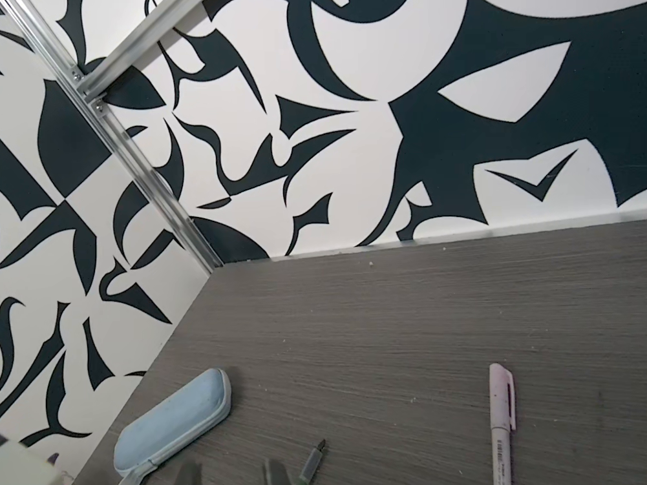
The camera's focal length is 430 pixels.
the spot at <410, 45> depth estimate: 48.3 centimeters
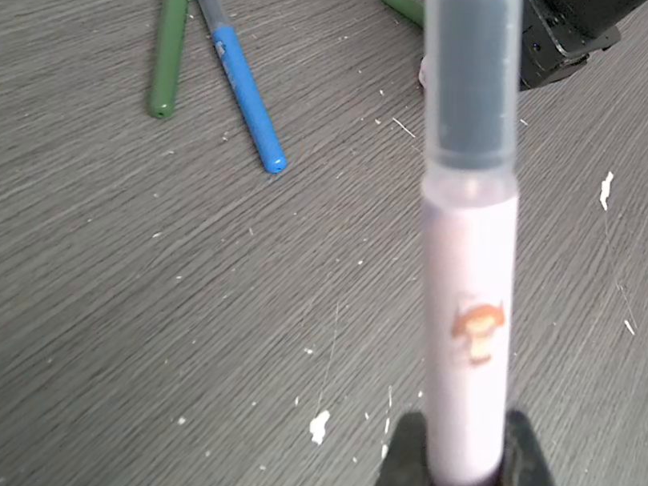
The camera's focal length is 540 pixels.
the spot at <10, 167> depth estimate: 24.2 centimeters
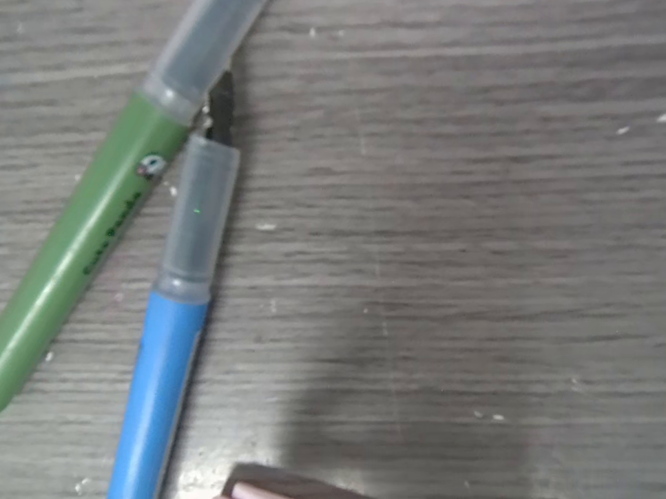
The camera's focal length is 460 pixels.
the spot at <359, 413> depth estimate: 10.4 centimeters
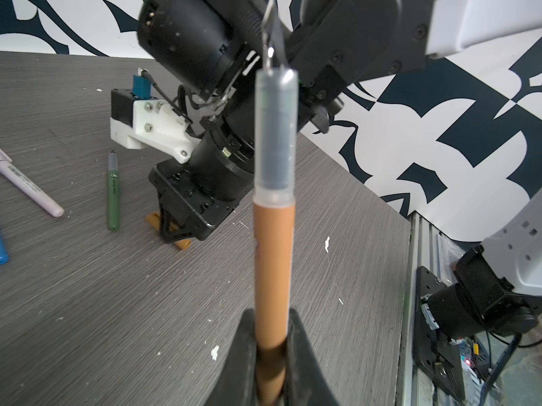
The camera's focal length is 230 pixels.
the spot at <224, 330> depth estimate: 23.7 centimeters
